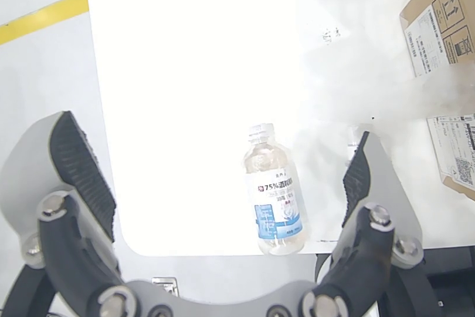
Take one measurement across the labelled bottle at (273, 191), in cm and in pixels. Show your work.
Real span ~ 17.8 cm
Edge pixels: (258, 124), (287, 254)
Span in pixels = sqrt((287 - 258)**2 + (254 - 124)**2) = 133 px
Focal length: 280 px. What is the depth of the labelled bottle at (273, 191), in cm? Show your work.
Depth = focal length * real span / span in pixels = 280 * 17.8 / 133 = 37.5 cm
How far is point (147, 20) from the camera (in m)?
0.49
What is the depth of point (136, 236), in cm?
50.5
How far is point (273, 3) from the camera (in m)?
0.43
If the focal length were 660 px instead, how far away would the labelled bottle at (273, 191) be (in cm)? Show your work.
Depth = focal length * real span / span in pixels = 660 * 17.8 / 133 = 88.3 cm
